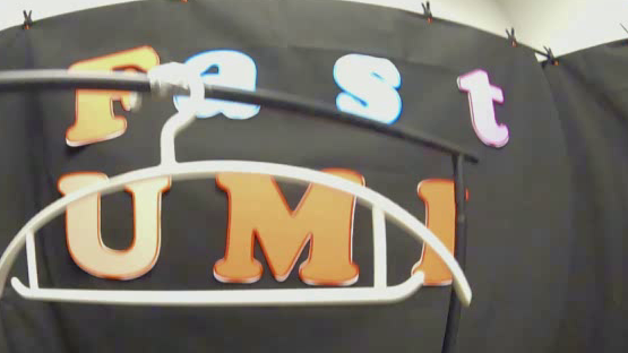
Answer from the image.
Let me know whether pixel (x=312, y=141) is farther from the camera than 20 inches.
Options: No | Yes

Yes

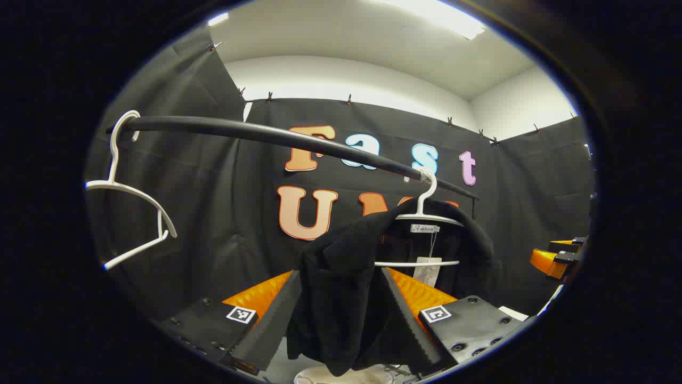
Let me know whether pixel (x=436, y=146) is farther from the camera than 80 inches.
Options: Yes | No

No

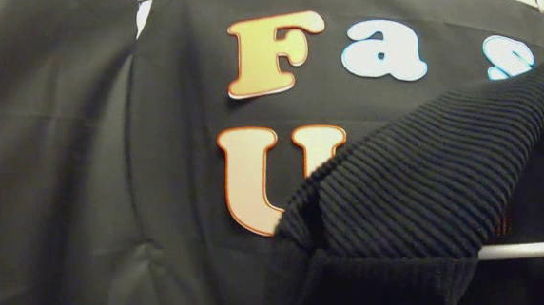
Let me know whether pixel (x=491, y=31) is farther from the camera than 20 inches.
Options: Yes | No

Yes

